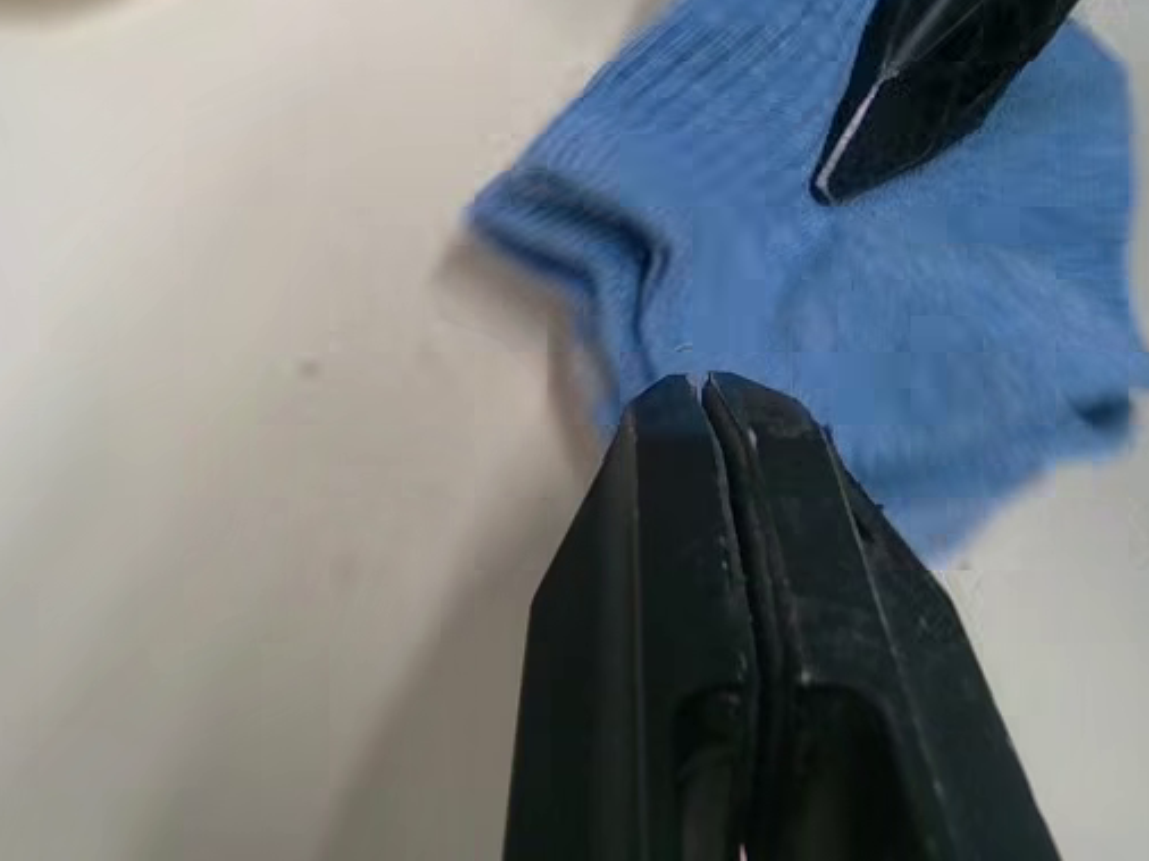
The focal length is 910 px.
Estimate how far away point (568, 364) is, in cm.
13.7
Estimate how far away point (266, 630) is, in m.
0.11
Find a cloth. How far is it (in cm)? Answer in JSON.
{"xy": [945, 316], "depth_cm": 14.1}
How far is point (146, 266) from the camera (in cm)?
12.9
